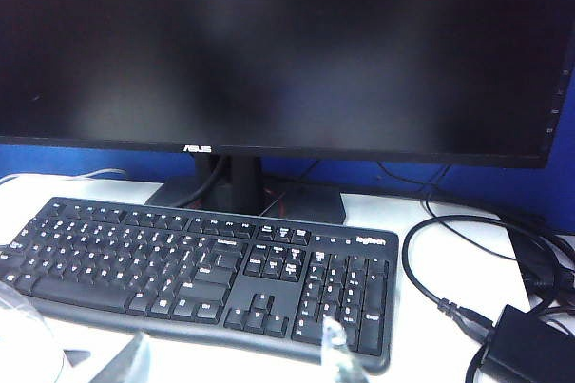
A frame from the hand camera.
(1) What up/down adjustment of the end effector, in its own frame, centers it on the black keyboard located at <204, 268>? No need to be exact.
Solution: Down 24 cm
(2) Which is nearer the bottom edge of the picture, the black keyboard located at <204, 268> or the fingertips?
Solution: The fingertips
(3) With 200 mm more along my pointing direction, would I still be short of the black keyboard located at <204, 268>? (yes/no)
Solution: Yes
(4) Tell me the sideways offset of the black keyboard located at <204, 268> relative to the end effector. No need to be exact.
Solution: Left 7 cm
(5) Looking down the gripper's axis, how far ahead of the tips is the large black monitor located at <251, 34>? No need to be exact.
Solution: 29 cm
